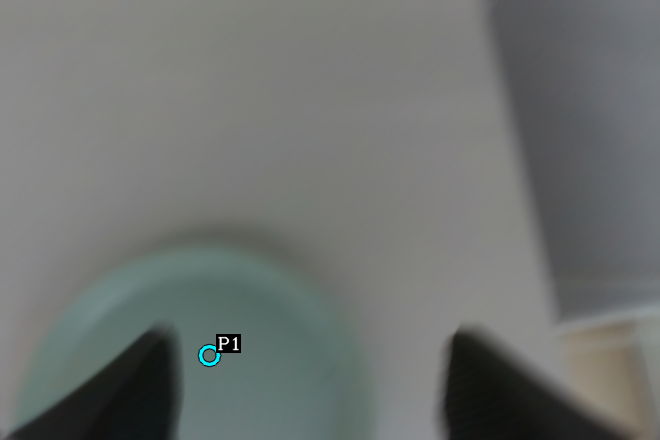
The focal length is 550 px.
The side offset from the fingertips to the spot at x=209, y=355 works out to 4.8 cm to the left.
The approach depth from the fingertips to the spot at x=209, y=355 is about 16.1 cm.
